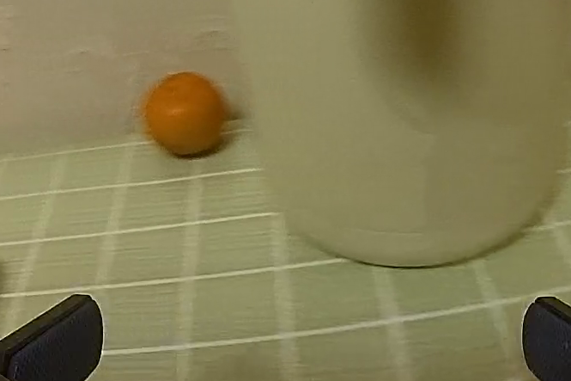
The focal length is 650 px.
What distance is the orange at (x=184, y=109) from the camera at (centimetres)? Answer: 30.9
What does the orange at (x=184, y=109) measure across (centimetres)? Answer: 4.2
